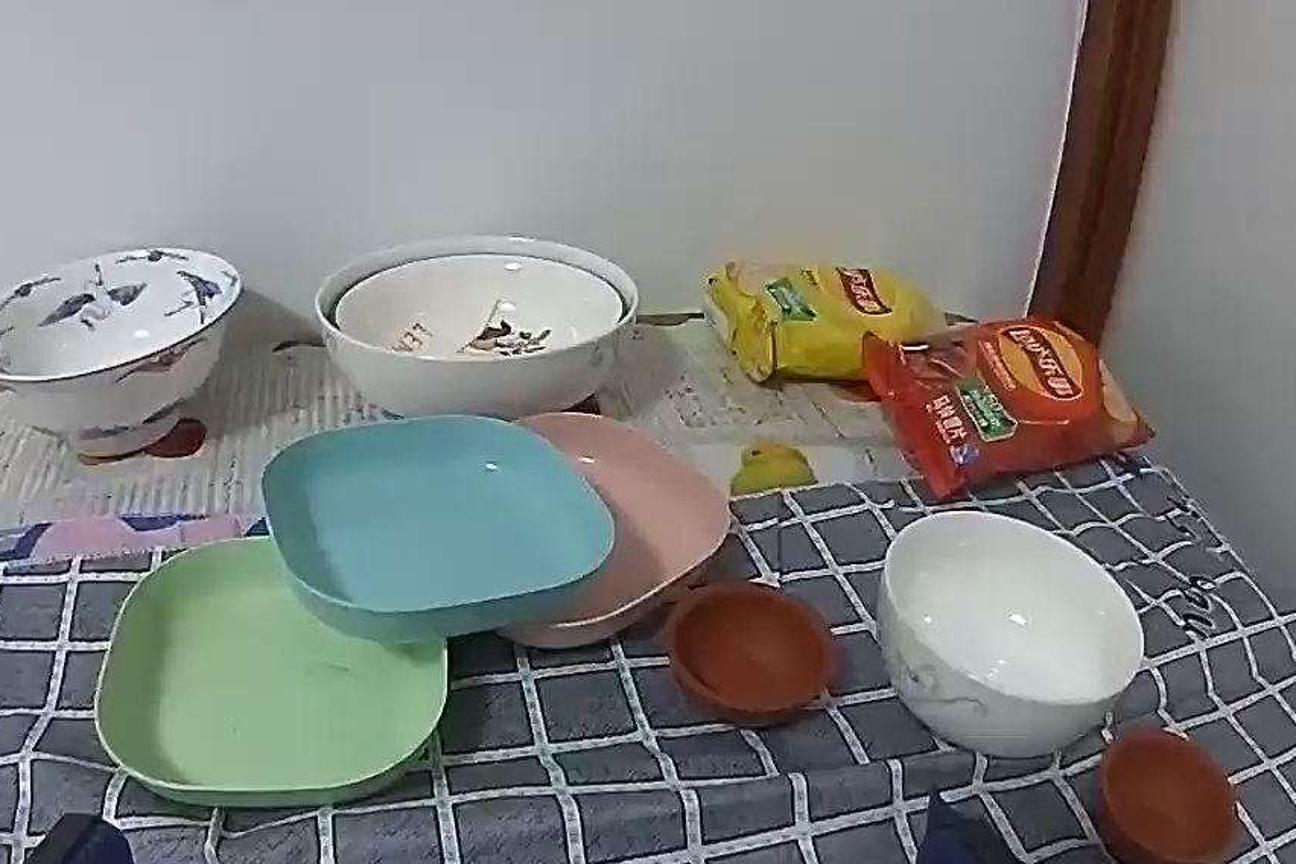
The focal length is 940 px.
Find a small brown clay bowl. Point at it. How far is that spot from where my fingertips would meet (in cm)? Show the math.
Where the fingertips would meet: pixel (522, 803), depth ~ 13.1 cm
Small brown clay bowl: pixel (747, 651), depth ~ 39.7 cm
Forward = object depth - fingertip depth = 39.7 - 13.1 = 26.6 cm
Right of the fingertips ~ 9.7 cm
Down from the fingertips ~ 0.5 cm
Straight-line distance = sqrt(forward**2 + right**2 + down**2) = sqrt(26.6**2 + 9.7**2 + 0.5**2) = 28.3 cm
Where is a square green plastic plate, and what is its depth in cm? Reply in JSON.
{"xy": [231, 698], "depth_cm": 38.0}
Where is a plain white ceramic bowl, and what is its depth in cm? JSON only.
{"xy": [1009, 638], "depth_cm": 38.6}
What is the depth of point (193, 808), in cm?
32.1
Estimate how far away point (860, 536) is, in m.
0.474
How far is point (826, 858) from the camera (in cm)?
32.4
